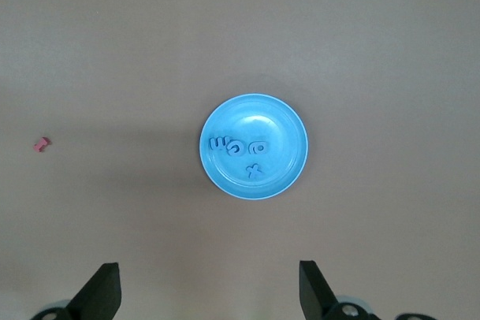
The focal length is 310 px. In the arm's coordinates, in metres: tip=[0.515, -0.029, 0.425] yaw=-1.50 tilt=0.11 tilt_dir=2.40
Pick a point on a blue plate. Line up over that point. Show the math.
Blue plate: pixel (253, 139)
Spot straight below the gripper: (239, 144)
Offset right in the image ~ 0.026 m
Offset up in the image ~ 0.009 m
Image right, in the arm's axes = (cos(yaw), sin(yaw)) = (cos(-1.50), sin(-1.50)) = (0.071, -0.997)
Image up, in the arm's axes = (-sin(yaw), cos(yaw)) = (0.997, 0.071)
Move = offset right * image right + offset up * image up = 0.026 * (0.071, -0.997) + 0.009 * (0.997, 0.071) = (0.011, -0.025) m
Target = tip + move = (0.515, -0.029) + (0.011, -0.025) = (0.526, -0.054) m
Distance to move = sqrt(0.011**2 + (-0.025)**2) = 0.027 m
Already lined up (within 0.02 m)? 0.027 >= 0.02, so no
